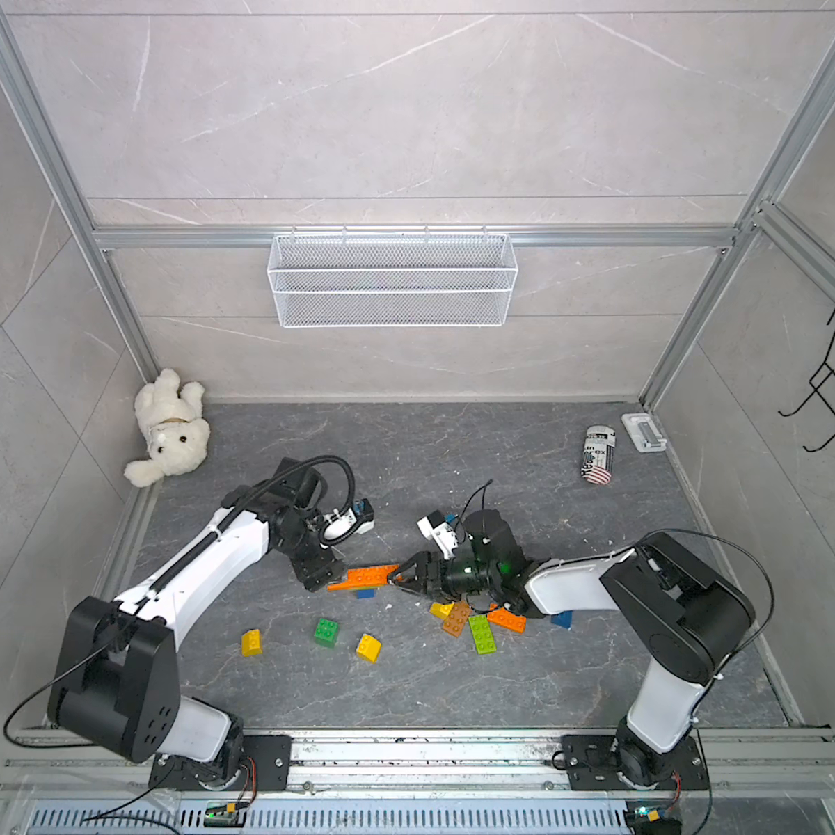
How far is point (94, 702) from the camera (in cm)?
44.1
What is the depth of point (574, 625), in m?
0.886
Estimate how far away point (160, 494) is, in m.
1.076
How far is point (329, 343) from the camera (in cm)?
114.5
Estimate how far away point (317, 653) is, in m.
0.859
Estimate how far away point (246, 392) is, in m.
1.255
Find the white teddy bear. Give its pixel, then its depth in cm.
(175, 430), 105.3 cm
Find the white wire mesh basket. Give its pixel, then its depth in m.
(467, 287), 0.955 m
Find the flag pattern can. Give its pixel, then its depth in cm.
(598, 438), 111.1 cm
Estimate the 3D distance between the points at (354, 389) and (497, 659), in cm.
69.1
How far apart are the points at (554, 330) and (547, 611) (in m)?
0.658
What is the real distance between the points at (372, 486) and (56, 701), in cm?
70.1
